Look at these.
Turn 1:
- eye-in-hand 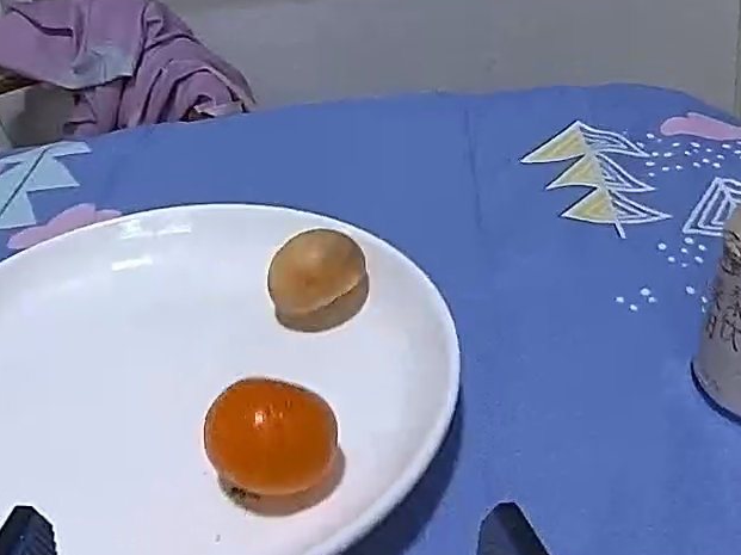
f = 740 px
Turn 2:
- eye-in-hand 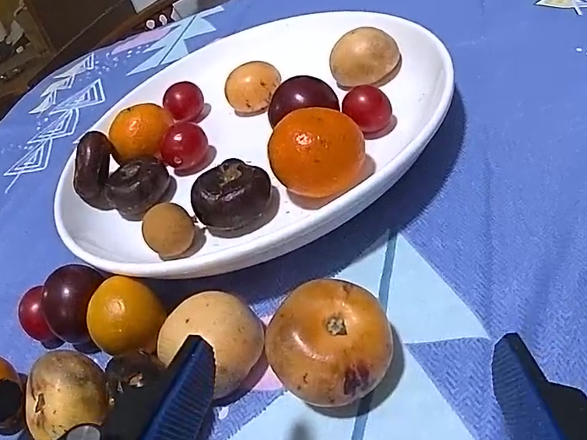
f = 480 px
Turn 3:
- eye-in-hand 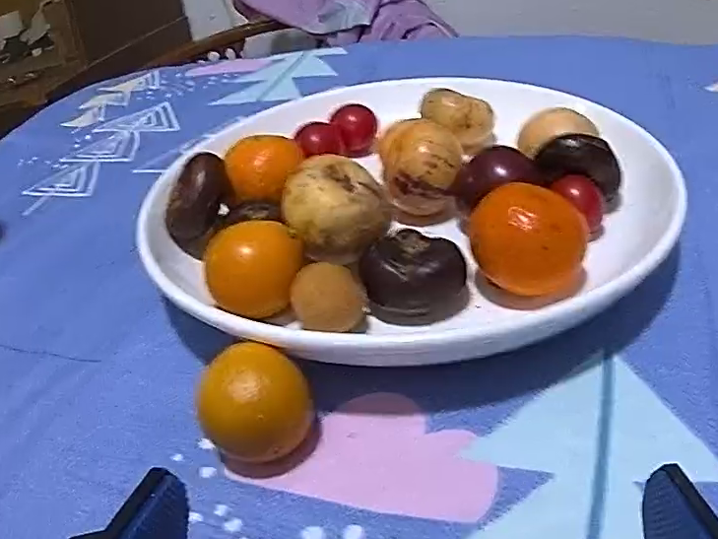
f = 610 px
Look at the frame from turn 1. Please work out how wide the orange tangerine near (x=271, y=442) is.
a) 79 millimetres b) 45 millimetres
b)
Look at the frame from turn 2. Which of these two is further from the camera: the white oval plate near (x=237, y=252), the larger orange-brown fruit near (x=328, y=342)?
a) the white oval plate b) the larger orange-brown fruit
a)
